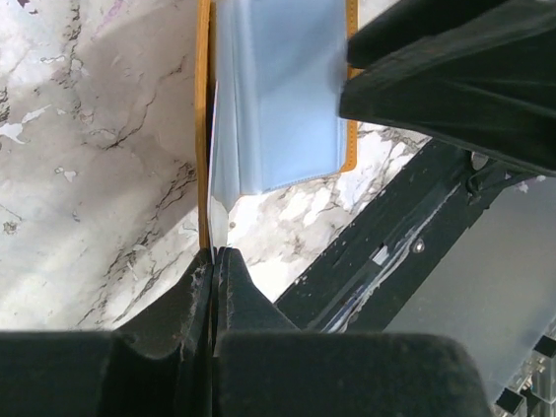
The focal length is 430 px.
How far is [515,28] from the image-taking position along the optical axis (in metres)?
0.116

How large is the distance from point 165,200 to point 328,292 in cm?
15.6

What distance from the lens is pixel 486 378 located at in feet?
1.959

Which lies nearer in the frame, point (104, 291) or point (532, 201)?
point (104, 291)

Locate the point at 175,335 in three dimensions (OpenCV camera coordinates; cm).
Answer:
(-1.8, 2.2, 7.4)

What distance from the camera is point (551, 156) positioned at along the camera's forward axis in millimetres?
146

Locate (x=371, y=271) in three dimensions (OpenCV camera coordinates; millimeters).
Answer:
(71, 49, 337)

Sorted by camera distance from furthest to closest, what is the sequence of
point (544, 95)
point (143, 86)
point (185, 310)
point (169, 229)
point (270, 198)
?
point (270, 198)
point (169, 229)
point (143, 86)
point (544, 95)
point (185, 310)

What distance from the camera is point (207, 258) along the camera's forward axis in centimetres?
12.7

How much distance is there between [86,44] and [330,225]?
186mm

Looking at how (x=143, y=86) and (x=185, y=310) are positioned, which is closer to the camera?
(x=185, y=310)

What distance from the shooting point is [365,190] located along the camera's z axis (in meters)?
0.302

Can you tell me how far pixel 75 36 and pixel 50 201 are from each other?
6.6 centimetres

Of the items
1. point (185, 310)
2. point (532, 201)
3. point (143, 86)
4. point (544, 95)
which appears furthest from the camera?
point (532, 201)

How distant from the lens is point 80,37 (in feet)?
0.513

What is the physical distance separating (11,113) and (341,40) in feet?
0.508

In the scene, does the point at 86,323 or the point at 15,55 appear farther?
the point at 86,323

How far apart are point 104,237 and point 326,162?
123 mm

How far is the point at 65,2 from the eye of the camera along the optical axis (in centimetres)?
15.0

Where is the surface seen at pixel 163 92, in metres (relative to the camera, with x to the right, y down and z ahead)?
(-0.051, -0.052, 0.185)

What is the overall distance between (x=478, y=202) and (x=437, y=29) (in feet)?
0.954

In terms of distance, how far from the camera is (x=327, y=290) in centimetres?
31.1

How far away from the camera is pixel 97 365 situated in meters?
0.031
